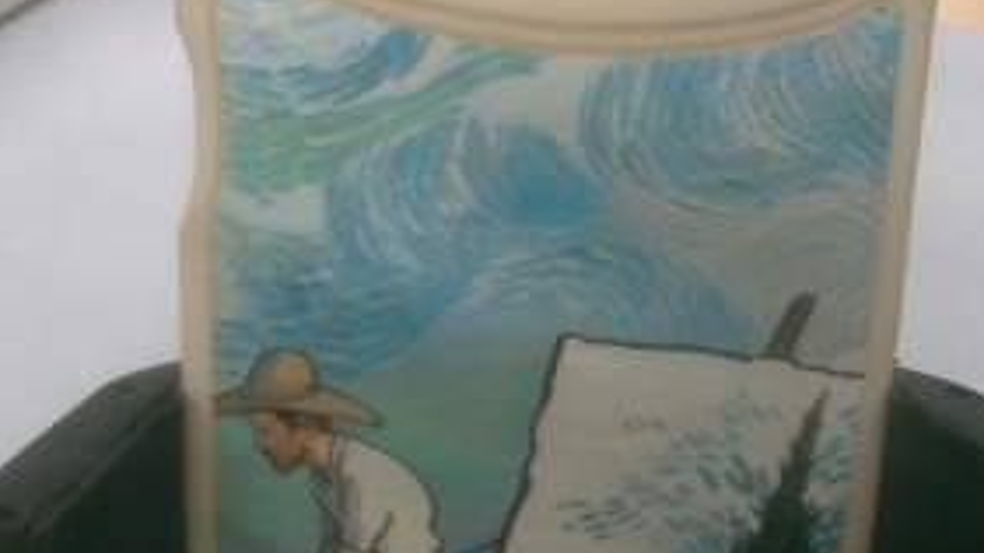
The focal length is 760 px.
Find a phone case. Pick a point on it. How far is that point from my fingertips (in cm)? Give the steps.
Where the fingertips would meet: pixel (517, 401), depth ≈ 11.2 cm
Phone case: pixel (544, 239), depth ≈ 7.0 cm
Ahead = object depth - fingertip depth = 7.0 - 11.2 = -4.2 cm
Right of the fingertips ≈ -0.1 cm
Down from the fingertips ≈ -1.8 cm
Distance = √(ahead² + right² + down²) = √((-4.2)² + (-0.1)² + (-1.8)²) = 4.6 cm
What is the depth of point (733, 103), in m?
0.067
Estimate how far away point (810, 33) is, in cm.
6.7
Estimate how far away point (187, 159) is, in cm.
25.5
